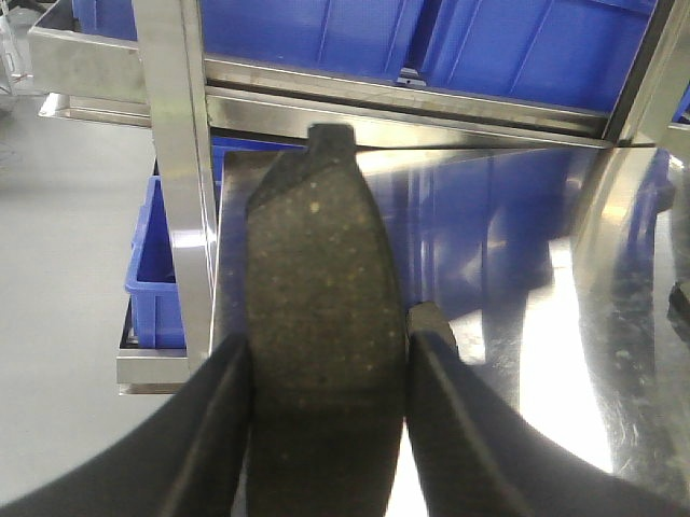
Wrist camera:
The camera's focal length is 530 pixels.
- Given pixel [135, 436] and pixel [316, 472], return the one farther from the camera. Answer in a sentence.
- Between pixel [135, 436] and pixel [316, 472], the one lying at greater depth is pixel [316, 472].
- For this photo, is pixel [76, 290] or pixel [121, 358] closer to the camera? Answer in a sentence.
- Between pixel [76, 290] and pixel [121, 358], the lens is nearest to pixel [121, 358].
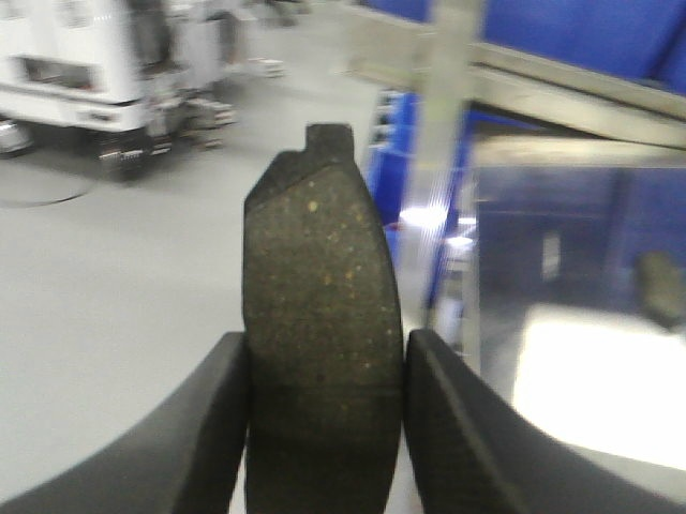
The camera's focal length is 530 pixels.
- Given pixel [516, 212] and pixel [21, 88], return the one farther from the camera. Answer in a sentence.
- Between pixel [516, 212] and pixel [21, 88], the one lying at greater depth is pixel [21, 88].
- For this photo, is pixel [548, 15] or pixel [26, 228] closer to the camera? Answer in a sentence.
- Between pixel [548, 15] and pixel [26, 228], the lens is nearest to pixel [548, 15].
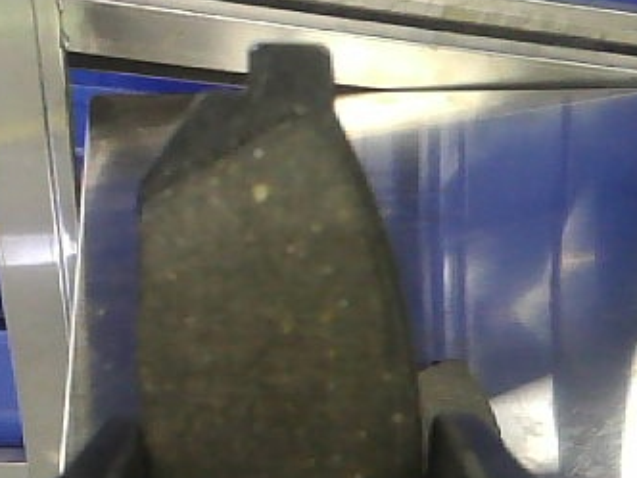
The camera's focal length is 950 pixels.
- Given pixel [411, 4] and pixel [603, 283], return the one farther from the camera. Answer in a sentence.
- Between pixel [411, 4] and pixel [603, 283], the one lying at greater depth is pixel [411, 4].
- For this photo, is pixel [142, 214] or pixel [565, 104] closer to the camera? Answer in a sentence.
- Between pixel [142, 214] and pixel [565, 104], the lens is nearest to pixel [142, 214].
